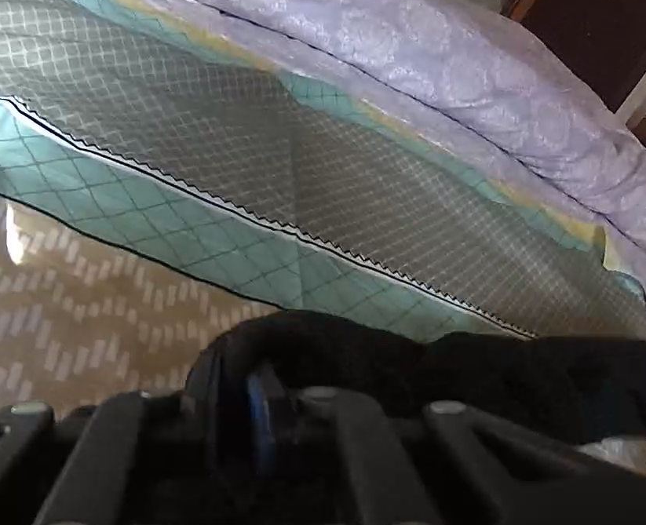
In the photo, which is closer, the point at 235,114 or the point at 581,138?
the point at 235,114

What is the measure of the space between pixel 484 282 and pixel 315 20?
18.75 inches

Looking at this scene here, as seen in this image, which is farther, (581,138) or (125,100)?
(581,138)

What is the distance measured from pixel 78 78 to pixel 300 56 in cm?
42.0

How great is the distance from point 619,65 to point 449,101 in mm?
1878

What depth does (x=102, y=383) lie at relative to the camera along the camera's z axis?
25.5 centimetres

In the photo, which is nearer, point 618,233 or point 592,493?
point 592,493

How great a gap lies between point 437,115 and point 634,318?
0.437 metres

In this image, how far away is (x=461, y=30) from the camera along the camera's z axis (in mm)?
934

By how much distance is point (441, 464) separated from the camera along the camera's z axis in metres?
0.086

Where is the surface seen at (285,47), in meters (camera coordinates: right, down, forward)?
(-0.046, -0.292, 0.764)

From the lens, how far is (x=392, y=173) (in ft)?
2.015

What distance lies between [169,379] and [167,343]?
0.023 metres

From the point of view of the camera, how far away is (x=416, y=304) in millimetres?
465

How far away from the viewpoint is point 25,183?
31.0 centimetres

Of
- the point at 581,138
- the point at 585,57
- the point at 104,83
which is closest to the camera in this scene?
the point at 104,83

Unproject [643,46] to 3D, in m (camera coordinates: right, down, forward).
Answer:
(1.474, -0.925, 2.233)

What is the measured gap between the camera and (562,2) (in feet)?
6.839

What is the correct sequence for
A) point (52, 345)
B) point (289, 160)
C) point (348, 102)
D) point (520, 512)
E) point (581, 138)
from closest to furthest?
point (520, 512) < point (52, 345) < point (289, 160) < point (348, 102) < point (581, 138)

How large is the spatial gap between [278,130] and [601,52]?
2262mm

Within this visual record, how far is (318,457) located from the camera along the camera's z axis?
98 millimetres

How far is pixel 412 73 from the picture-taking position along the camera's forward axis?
88.3 cm

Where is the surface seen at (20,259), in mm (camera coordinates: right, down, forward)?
(-155, 0, 274)
